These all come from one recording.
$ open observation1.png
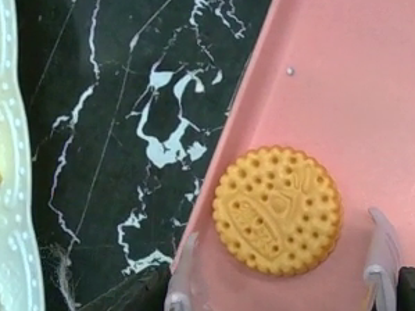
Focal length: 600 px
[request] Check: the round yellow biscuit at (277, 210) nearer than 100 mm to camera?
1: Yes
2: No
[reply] 2
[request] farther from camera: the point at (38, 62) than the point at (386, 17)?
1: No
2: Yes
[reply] 2
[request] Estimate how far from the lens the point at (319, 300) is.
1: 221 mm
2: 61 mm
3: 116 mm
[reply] 1
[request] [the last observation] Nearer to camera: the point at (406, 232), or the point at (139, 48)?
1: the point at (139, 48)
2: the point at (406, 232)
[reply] 2
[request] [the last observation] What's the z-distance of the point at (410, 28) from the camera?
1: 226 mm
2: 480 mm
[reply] 1
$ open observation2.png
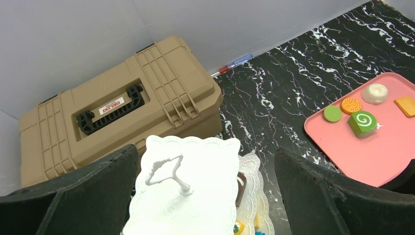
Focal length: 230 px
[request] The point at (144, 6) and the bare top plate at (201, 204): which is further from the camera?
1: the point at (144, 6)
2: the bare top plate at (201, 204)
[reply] 1
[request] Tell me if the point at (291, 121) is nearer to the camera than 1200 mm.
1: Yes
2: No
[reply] 1
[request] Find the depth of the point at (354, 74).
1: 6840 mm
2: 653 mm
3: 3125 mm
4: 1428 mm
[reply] 2
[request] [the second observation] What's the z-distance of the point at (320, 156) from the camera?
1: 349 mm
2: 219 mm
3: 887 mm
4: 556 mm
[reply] 4
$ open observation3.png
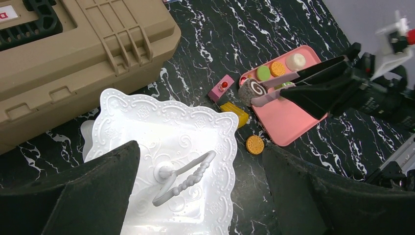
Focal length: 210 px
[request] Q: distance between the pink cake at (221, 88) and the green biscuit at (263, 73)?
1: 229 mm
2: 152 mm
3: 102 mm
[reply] 2
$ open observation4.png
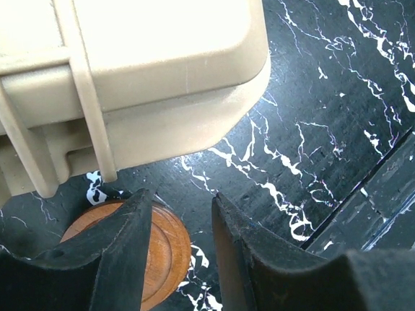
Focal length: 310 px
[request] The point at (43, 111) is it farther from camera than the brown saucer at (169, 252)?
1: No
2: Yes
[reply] 1
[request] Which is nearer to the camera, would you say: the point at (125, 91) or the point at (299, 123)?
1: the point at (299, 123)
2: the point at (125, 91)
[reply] 2
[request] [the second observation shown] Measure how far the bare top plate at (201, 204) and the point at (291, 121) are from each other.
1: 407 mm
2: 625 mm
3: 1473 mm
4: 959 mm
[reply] 1
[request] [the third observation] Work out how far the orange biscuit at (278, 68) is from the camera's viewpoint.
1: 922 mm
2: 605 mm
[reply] 2
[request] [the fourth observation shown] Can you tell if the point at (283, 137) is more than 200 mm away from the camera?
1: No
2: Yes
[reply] 2
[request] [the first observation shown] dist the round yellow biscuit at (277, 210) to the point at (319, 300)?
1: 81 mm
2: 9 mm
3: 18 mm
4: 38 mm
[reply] 4
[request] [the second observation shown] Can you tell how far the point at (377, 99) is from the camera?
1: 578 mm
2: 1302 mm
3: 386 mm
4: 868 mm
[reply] 1
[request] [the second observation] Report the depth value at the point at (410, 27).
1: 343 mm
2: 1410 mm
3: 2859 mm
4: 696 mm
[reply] 4
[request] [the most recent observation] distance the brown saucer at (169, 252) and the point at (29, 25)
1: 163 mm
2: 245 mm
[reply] 2
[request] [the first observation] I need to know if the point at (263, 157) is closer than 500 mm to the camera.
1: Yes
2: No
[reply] 1
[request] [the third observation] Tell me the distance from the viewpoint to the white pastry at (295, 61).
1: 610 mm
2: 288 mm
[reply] 1
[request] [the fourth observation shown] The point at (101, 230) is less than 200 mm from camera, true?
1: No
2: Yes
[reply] 2
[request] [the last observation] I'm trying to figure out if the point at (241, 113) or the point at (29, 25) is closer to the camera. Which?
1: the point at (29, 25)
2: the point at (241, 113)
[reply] 1
